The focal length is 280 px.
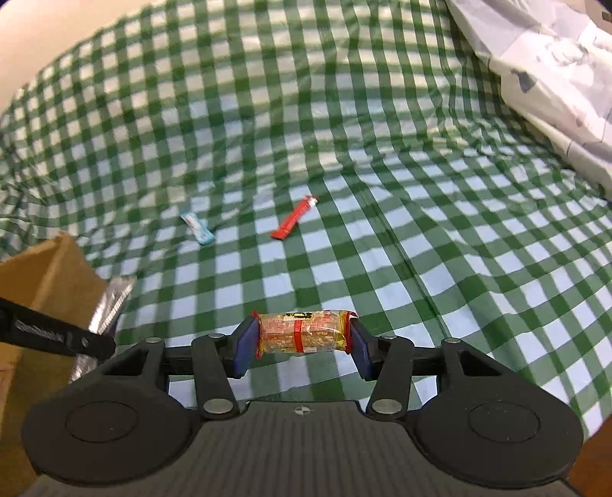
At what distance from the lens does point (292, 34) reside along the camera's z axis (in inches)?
16.95

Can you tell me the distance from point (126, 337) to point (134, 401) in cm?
31.2

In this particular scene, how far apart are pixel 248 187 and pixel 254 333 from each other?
39.5 centimetres

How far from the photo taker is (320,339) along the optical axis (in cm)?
13.1

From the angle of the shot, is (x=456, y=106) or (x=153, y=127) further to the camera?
(x=456, y=106)

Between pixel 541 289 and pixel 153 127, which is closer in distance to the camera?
pixel 541 289

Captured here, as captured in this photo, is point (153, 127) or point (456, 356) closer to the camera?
point (456, 356)

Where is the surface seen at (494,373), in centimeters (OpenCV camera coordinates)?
(5.6, 3.4, 6.5)

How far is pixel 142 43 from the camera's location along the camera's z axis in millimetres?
378

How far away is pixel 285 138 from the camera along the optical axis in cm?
50.6

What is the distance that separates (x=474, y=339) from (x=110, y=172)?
26.19 inches

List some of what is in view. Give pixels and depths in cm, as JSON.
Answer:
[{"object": "green-and-white checked cloth", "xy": [382, 153], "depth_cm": 50.3}]

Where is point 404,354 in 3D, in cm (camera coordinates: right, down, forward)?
(3.1, 3.1, 8.2)

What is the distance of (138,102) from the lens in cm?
43.2

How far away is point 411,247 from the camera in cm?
32.5

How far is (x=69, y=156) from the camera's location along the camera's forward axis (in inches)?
17.31

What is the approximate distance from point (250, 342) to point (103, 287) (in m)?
0.324

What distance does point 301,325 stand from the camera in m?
0.133
